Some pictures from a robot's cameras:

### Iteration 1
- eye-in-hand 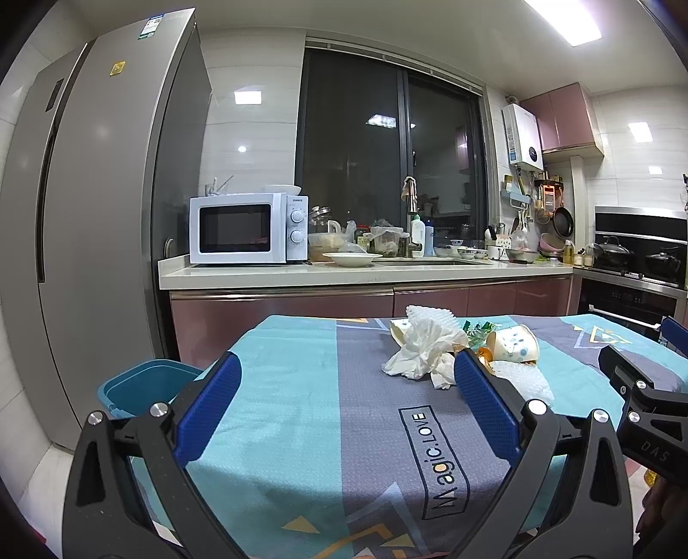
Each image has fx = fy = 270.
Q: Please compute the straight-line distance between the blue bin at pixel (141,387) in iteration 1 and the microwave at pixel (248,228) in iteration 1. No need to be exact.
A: Approximately 0.61 meters
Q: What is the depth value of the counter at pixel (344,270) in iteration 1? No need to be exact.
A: Approximately 0.79 meters

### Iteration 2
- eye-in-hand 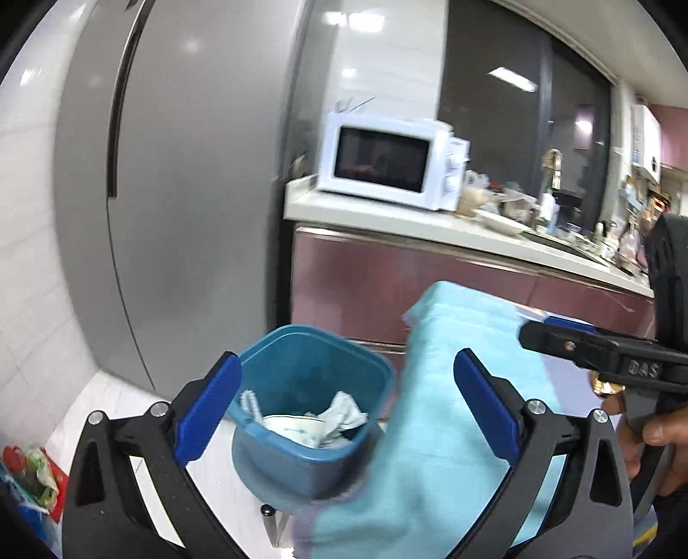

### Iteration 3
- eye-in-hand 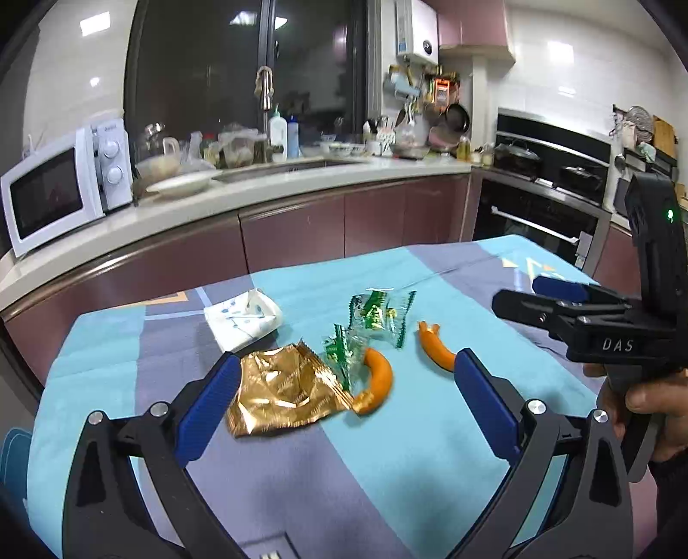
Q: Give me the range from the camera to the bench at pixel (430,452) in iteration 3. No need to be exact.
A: Approximately 0.17 meters

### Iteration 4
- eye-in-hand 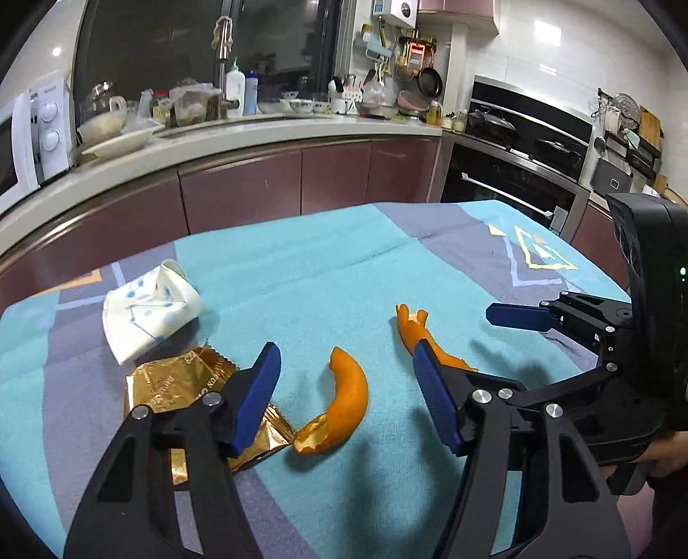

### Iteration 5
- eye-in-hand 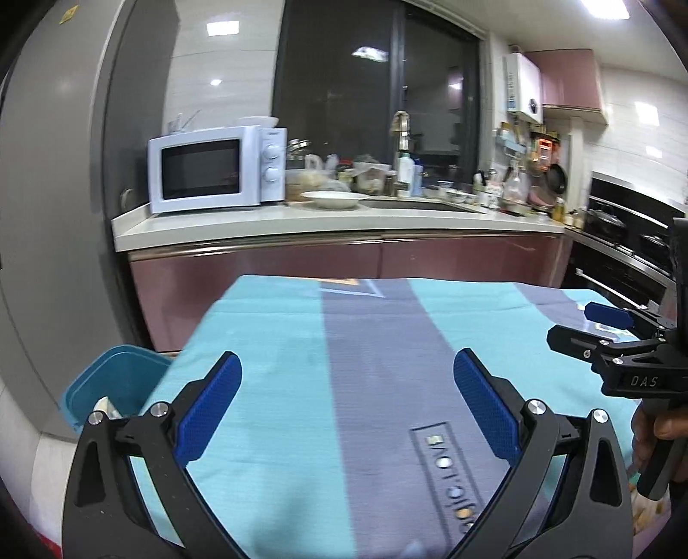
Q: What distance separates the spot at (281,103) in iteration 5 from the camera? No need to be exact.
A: Approximately 1.03 meters
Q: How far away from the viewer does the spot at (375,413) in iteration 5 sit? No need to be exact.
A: Approximately 0.23 meters
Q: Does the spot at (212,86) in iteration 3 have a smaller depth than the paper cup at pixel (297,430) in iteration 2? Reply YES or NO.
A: NO
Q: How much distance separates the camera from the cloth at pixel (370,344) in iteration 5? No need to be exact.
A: Approximately 0.33 meters
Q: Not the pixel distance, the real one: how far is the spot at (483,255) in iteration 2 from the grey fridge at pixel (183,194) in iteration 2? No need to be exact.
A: Approximately 0.74 meters
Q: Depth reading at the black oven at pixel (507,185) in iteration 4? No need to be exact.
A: Approximately 1.32 meters
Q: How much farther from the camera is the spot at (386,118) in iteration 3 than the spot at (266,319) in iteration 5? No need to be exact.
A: 1.10 meters
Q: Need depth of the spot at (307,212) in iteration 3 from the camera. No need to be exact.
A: Approximately 0.68 meters
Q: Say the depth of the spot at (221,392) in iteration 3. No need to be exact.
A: Approximately 0.09 meters
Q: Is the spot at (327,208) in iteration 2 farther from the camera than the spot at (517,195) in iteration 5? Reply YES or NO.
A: NO
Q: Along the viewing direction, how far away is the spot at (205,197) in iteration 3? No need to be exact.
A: Approximately 0.51 meters
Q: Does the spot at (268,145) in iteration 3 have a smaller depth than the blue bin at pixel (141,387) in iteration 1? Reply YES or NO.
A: NO
